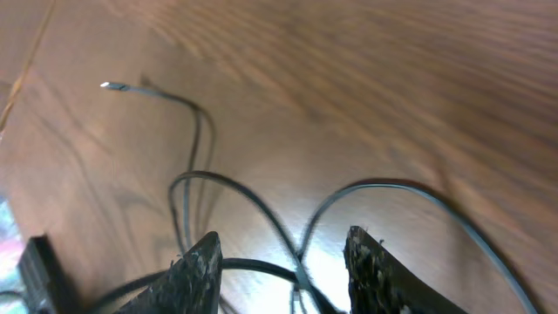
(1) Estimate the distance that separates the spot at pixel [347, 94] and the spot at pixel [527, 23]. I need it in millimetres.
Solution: About 125mm
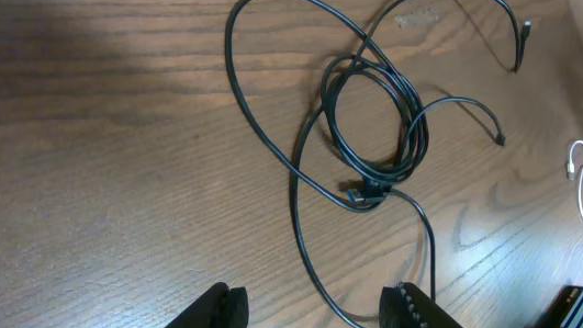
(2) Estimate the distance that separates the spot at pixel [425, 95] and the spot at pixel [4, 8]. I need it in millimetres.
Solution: About 367mm
